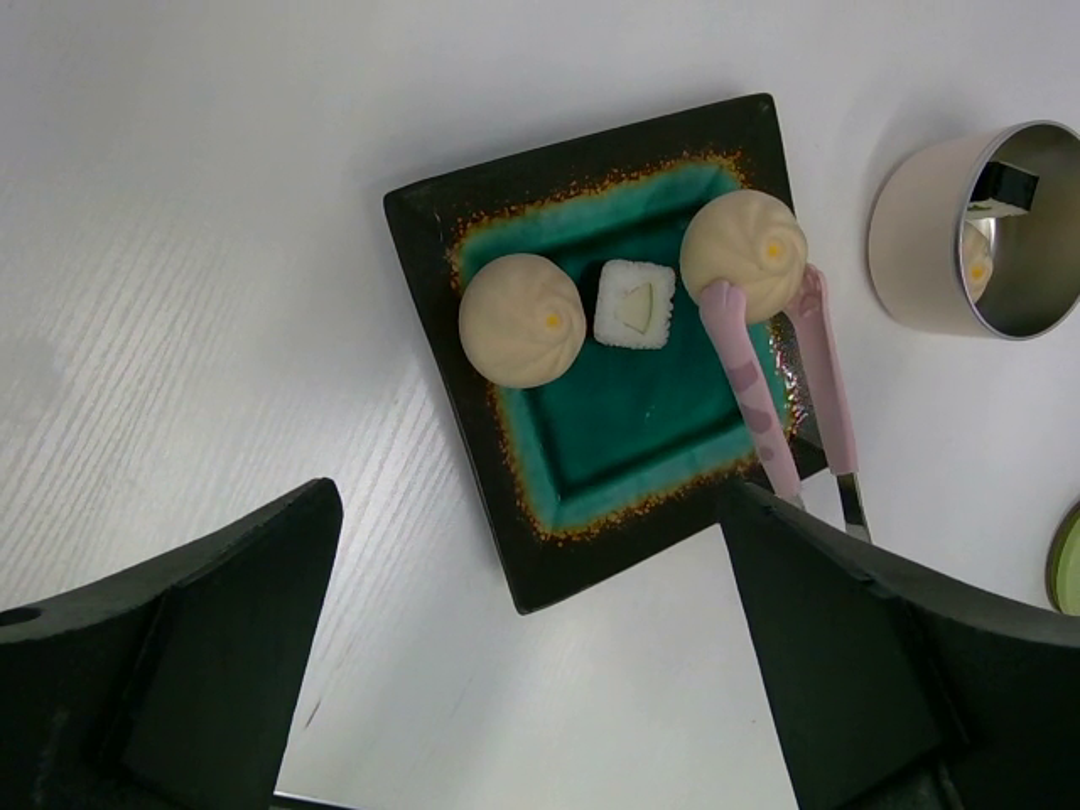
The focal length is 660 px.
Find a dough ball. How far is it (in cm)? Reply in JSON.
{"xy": [745, 253], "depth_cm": 28.9}
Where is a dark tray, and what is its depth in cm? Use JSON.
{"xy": [439, 220], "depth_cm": 27.9}
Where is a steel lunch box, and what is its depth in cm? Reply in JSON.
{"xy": [920, 237], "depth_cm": 36.0}
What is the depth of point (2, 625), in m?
0.070
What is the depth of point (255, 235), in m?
0.272
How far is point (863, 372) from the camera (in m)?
0.407
